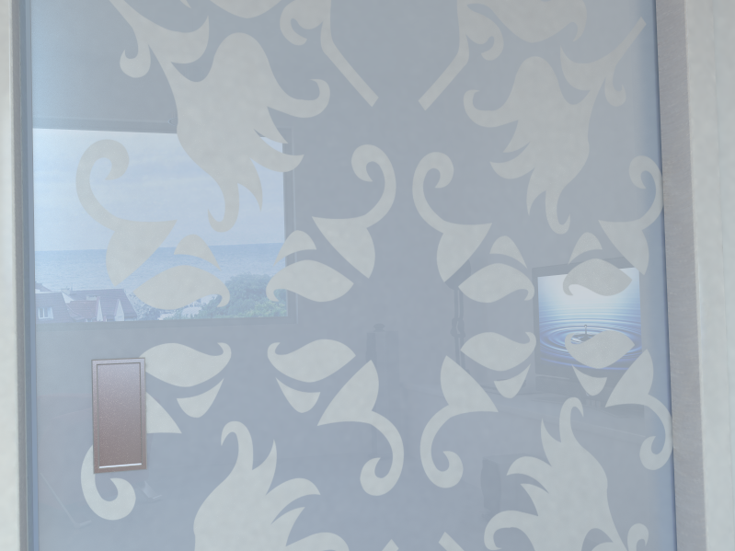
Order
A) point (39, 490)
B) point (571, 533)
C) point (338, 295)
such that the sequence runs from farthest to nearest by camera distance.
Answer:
point (571, 533) > point (338, 295) > point (39, 490)

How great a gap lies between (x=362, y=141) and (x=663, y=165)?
760 mm

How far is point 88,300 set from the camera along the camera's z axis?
159 centimetres

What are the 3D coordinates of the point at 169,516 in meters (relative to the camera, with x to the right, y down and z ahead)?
(-0.39, 0.48, 1.61)

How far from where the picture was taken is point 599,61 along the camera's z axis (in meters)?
1.95

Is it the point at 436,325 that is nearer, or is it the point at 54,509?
the point at 54,509

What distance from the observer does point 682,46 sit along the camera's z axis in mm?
1908

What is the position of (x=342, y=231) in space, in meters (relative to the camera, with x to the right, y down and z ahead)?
(-0.05, -0.09, 1.74)

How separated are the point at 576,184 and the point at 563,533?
81 cm

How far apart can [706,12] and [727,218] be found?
49 centimetres

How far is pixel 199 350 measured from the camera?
1.64 m

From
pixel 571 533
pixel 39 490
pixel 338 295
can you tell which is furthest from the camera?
pixel 571 533

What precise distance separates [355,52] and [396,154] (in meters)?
0.24

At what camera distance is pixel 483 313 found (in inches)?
72.0

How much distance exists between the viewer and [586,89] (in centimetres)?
193

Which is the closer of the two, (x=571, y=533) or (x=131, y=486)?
(x=131, y=486)

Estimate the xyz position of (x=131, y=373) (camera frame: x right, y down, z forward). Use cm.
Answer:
(-46, 19, 161)

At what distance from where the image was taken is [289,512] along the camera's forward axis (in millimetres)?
1679

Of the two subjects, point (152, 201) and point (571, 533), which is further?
point (571, 533)

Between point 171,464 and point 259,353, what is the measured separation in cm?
28

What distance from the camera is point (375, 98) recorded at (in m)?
1.78

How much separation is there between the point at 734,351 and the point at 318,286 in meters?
1.00

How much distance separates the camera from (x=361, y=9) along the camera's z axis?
1781mm
